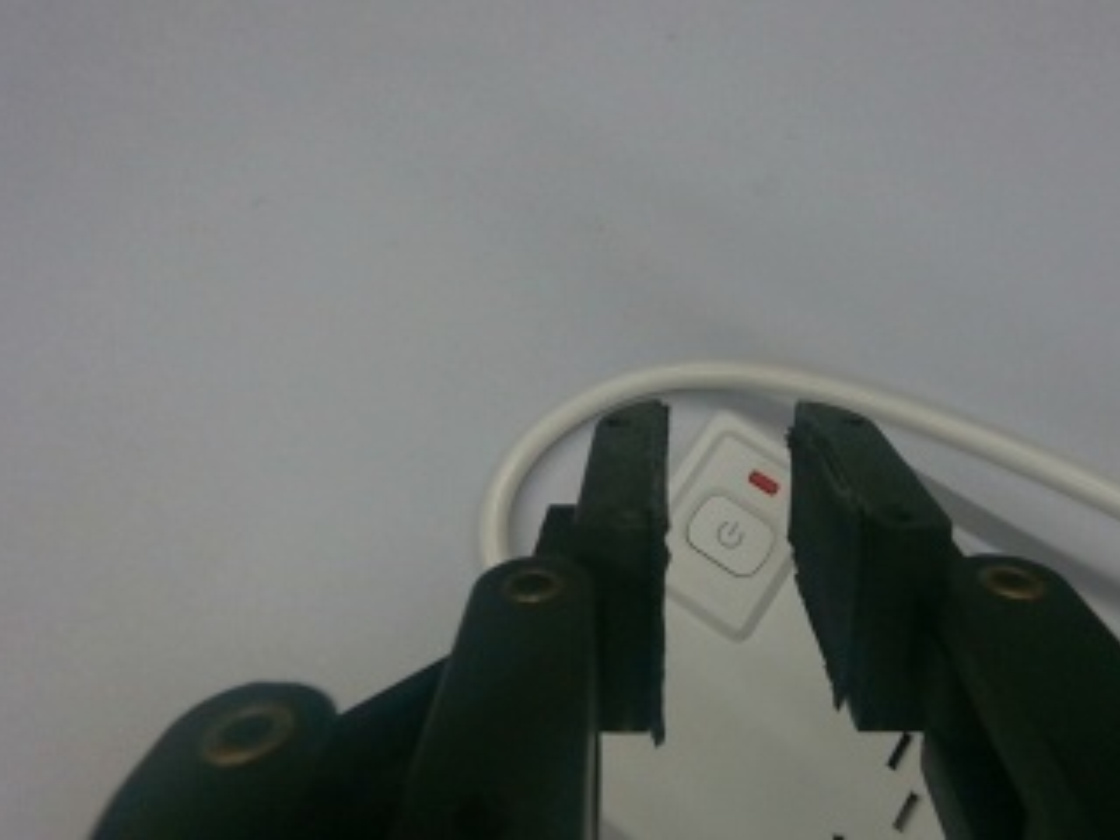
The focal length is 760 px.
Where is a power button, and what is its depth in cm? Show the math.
Position in the image: (729, 533)
Endpoints: (698, 514), (765, 559)
Size in pixels = sqrt((765 - 698)^2 + (559 - 514)^2) = 81 px
Real size ≈ 1.7 cm
Distance from the camera = focal length * real size / size in pixels = 760 * 1.7 / 81 = 16.0 cm
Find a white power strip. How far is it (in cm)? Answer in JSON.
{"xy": [764, 768], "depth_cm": 14.9}
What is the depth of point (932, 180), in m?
0.216
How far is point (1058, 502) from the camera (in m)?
0.185
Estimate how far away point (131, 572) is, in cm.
19.5
